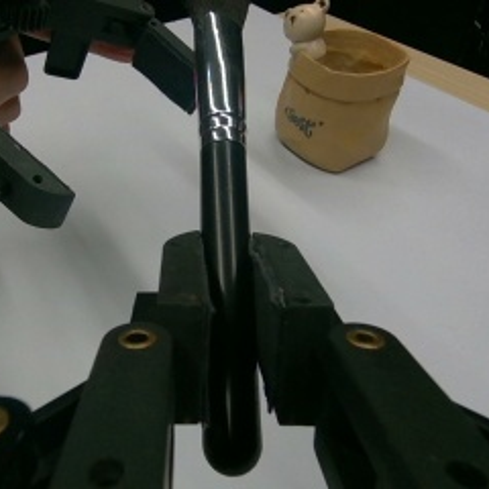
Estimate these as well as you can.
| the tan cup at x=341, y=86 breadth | 7.5 centimetres. |
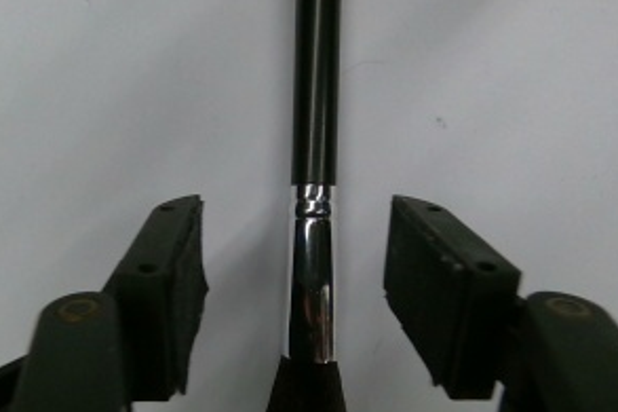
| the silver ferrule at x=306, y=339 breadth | 1.1 centimetres. |
